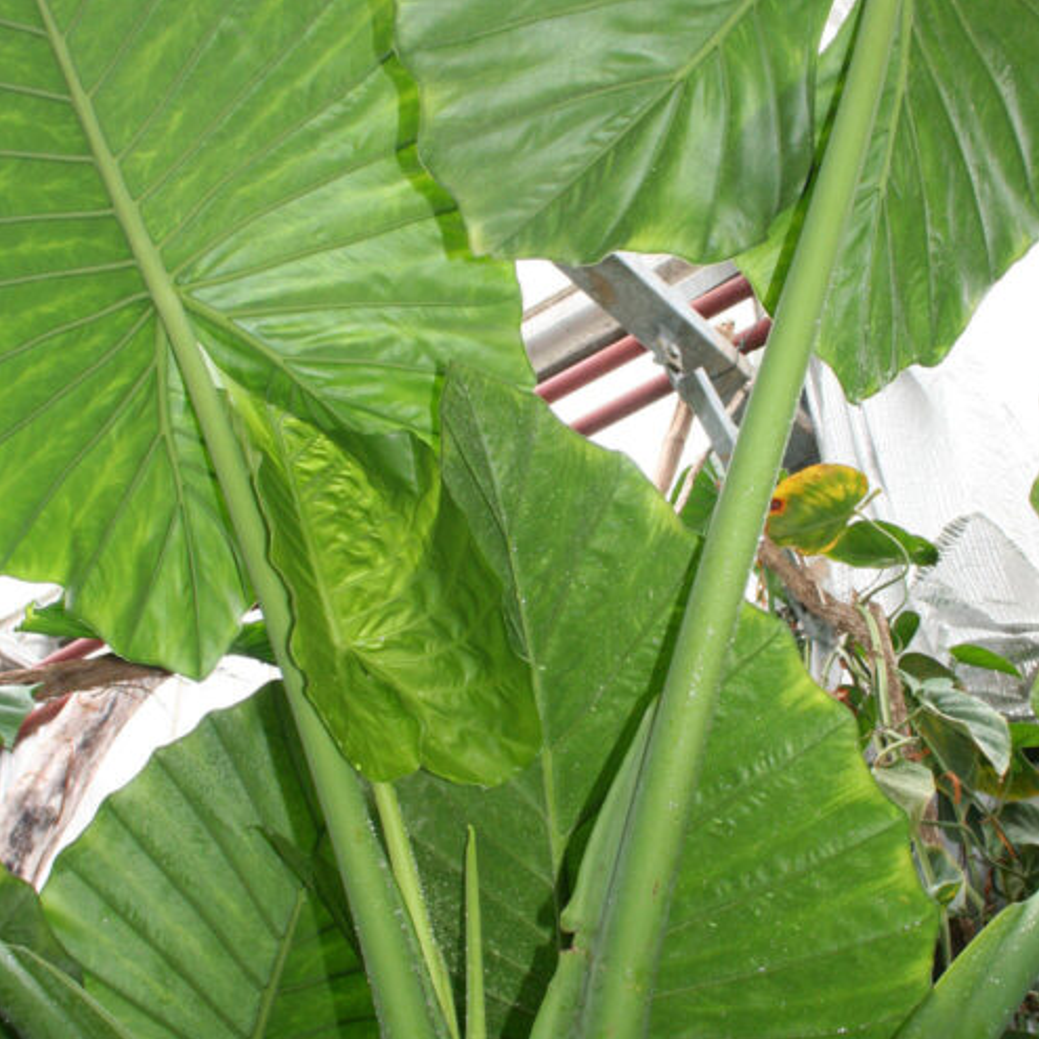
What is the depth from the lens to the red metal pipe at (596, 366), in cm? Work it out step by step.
Edges: (540, 396), (639, 342)
Real size parallel to the image plane ~ 32.6 cm
Size in pixels = sqrt((639 - 540)**2 + (396 - 342)**2) = 113 px
Focal length ~ 1220 px
Depth = focal length * real size / size in pixels = 1220 * 32.6 / 113 = 352.0 cm
